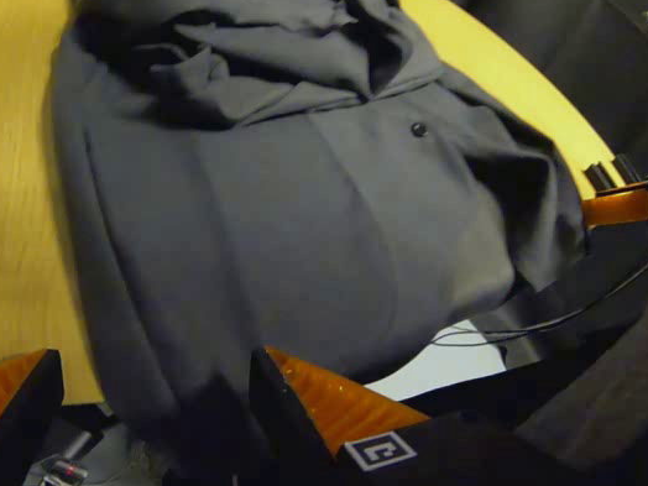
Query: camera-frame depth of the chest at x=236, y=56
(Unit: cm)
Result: Approximately 23 centimeters.
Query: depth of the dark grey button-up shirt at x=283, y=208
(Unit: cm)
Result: Approximately 22 centimeters.
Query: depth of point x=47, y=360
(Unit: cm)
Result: Approximately 11 centimeters.
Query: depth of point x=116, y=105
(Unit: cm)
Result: Approximately 21 centimeters.
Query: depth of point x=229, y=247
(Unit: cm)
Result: Approximately 19 centimeters.
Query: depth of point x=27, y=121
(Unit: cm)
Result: Approximately 19 centimeters.
